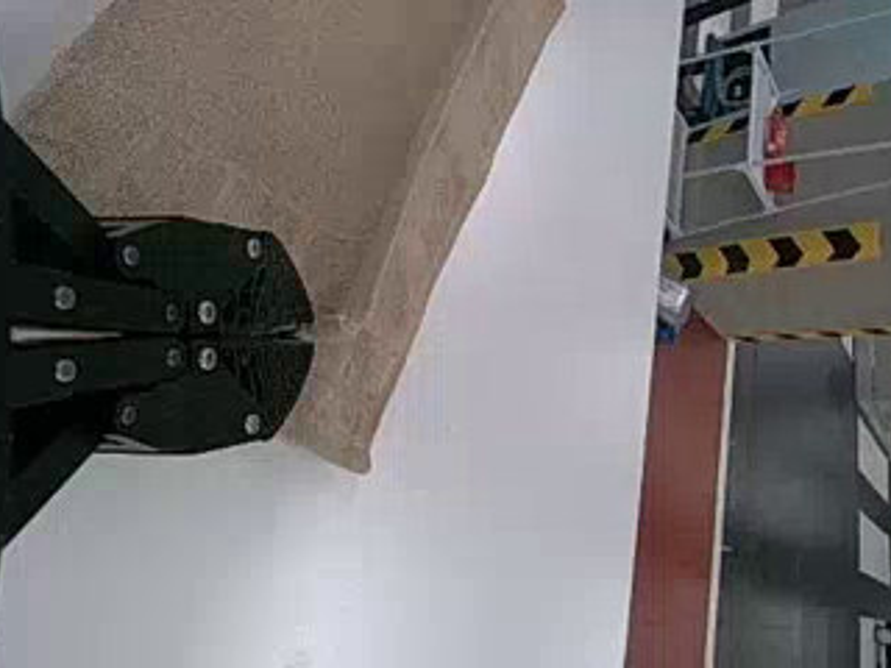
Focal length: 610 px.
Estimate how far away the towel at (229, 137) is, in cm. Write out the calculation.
Real span ~ 19.8 cm
Edges: (53, 62), (455, 234)
Apparent span = sqrt((455 - 53)**2 + (234 - 62)**2) = 437 px
Distance = focal length * real span / apparent span = 610 * 19.8 / 437 = 27.6 cm
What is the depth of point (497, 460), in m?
0.395
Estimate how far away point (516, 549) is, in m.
0.404
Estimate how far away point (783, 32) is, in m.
2.633
